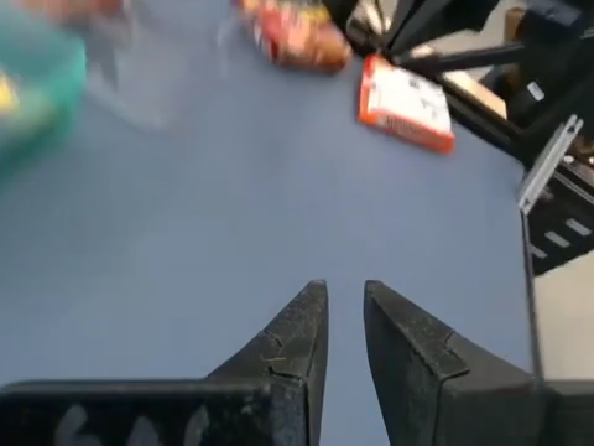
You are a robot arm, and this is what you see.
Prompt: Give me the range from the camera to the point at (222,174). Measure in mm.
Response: Approx. 350 millimetres

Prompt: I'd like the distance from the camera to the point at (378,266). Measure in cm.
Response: Approx. 37.2 centimetres

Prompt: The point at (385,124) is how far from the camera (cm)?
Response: Approx. 48.4 centimetres

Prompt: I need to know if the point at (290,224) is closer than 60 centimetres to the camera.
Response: Yes

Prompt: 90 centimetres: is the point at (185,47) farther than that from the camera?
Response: No

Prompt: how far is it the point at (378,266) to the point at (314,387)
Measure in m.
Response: Approx. 0.314 metres

